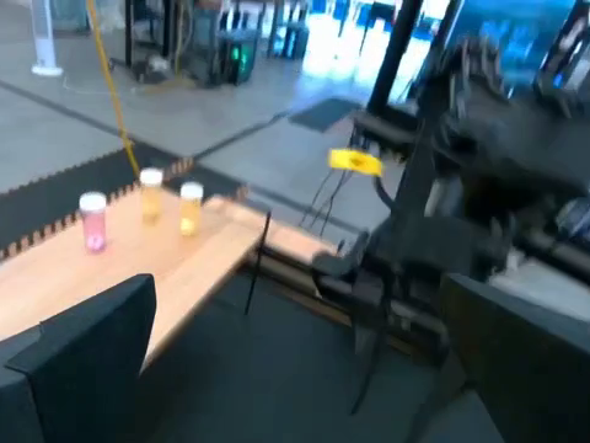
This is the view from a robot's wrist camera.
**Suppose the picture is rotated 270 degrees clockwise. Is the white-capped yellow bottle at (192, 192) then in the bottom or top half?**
bottom

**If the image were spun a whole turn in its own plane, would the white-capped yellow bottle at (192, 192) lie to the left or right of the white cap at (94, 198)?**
right

